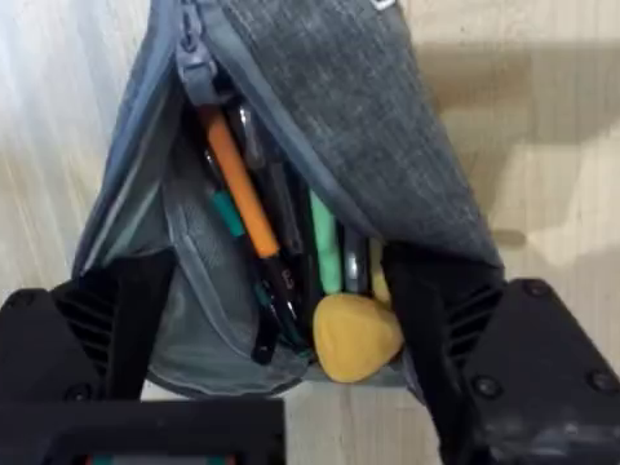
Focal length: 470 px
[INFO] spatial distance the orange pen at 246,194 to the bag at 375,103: 0.071 meters.
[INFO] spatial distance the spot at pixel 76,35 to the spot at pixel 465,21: 0.183 meters.
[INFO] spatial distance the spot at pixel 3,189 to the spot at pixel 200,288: 0.149 meters.
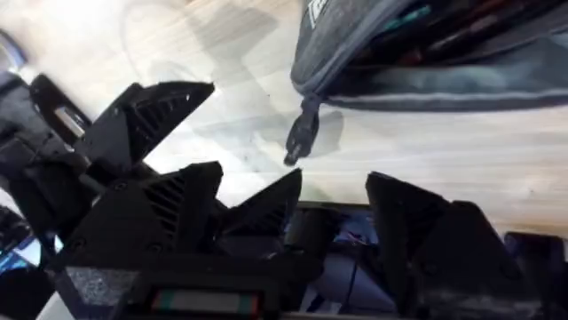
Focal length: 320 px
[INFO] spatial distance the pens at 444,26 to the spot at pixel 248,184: 0.387 meters.
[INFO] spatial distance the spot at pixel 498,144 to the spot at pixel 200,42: 0.292 meters.
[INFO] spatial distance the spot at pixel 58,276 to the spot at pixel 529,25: 0.222 meters.
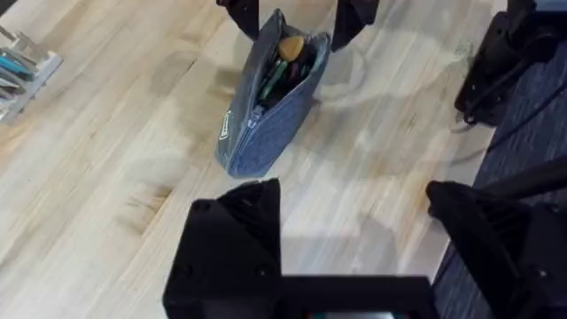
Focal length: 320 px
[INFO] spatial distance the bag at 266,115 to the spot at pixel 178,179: 0.163 meters.
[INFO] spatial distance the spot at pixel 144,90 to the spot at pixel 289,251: 0.317 meters.
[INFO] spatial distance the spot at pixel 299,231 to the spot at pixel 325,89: 0.218 meters.
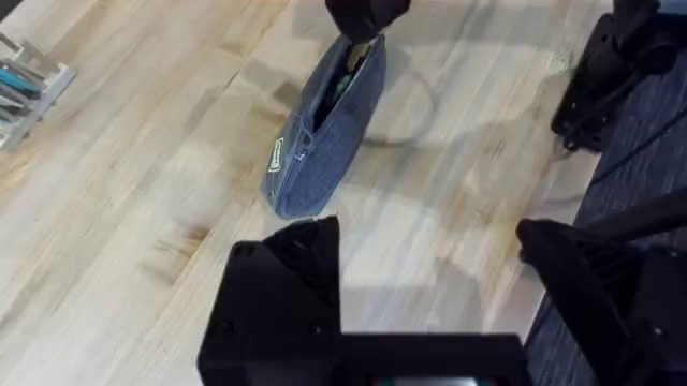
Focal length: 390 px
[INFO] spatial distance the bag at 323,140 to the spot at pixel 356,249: 0.133 meters.
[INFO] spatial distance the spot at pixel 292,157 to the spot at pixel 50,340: 0.319 meters.
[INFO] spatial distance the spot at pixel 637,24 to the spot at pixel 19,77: 0.655 meters.
